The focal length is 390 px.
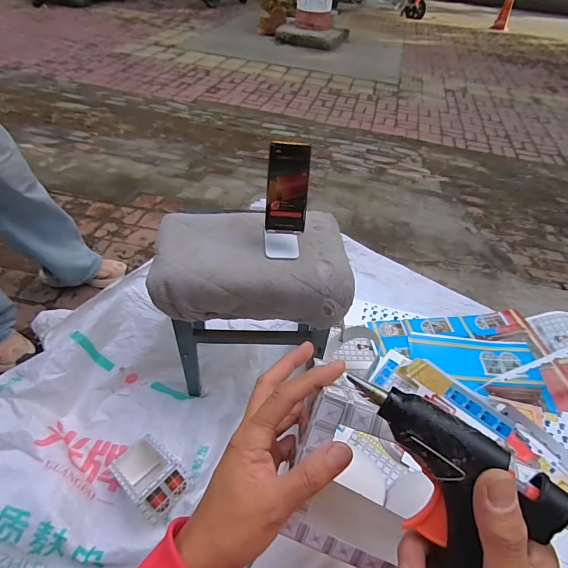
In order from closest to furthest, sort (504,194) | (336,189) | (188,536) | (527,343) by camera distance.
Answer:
(188,536)
(527,343)
(336,189)
(504,194)

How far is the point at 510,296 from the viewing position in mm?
1283

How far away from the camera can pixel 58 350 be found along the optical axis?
0.915 metres

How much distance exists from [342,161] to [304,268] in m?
1.617

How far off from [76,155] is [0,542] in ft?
4.998

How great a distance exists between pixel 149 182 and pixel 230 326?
2.787 ft

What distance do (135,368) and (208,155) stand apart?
1.281 metres

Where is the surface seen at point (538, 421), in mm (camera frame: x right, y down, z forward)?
(629, 340, 963)

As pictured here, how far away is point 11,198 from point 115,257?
0.459 meters

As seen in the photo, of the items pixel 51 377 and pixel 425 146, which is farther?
pixel 425 146

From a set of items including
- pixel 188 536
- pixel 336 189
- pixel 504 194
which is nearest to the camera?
pixel 188 536

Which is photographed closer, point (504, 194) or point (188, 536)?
point (188, 536)

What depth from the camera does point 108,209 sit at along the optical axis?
1.496 metres

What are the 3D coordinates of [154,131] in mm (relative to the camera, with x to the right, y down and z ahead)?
(-714, -838, 2148)

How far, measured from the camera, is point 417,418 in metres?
0.216

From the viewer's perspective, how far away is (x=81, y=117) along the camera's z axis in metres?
2.137

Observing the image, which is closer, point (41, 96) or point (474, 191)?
point (474, 191)

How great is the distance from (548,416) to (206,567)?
3.363 feet

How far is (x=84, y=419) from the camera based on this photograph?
93.8 centimetres

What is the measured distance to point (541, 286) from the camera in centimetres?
133.9

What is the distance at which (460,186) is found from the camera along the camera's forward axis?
2.109 meters

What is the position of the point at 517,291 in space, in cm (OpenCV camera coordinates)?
(78.3, 2.4, 130.8)

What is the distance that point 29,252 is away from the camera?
1019 mm
